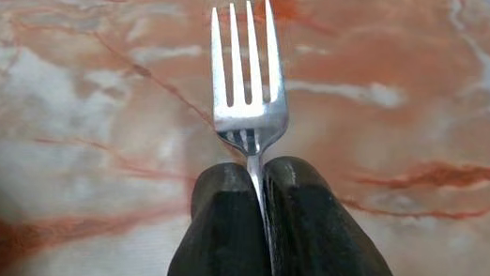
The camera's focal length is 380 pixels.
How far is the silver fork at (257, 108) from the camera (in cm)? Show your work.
Real size ≈ 2.3 cm
Edges: (213, 110), (286, 108)
Size in the image = √((286 - 213)² + (110 - 108)²) = 73 px
Distance from the camera = focal length × real size / size in the image = 380 × 2.3 / 73 = 12.0 cm
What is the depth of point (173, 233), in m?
0.143
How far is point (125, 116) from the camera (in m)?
0.178
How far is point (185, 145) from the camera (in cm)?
16.8
